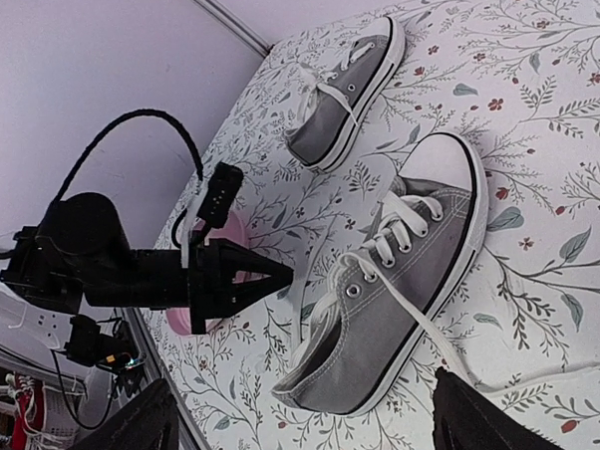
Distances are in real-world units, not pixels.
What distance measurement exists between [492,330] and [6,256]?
439mm

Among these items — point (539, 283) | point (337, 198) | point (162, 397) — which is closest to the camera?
point (162, 397)

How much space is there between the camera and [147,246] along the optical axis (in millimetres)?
785

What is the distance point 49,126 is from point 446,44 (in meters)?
0.760

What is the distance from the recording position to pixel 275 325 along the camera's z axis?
357 mm

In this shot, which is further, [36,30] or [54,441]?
[54,441]

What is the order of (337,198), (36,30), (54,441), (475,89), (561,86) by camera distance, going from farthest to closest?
(54,441), (36,30), (337,198), (475,89), (561,86)

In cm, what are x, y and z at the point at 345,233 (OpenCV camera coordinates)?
(4.6, 0.9, 34.6)

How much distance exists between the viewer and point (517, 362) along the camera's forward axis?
0.183 meters

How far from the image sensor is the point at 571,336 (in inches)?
6.46

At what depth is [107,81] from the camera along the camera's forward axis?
62.9 centimetres

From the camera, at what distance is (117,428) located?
0.063 metres

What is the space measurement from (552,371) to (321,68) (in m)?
0.545

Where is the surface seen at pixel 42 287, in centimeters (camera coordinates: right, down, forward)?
(-23.8, 5.8, 24.8)

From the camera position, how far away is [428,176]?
9.81 inches

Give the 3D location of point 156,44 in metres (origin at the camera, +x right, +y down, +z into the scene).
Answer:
(-0.335, -0.423, 0.671)

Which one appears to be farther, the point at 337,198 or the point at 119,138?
the point at 119,138

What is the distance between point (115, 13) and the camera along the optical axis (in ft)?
1.934

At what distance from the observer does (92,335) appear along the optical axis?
1.704ft

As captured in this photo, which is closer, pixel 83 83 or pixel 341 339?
pixel 341 339

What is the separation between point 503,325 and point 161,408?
0.219 metres

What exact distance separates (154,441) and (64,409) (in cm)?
92.7

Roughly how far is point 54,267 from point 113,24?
64.4 centimetres
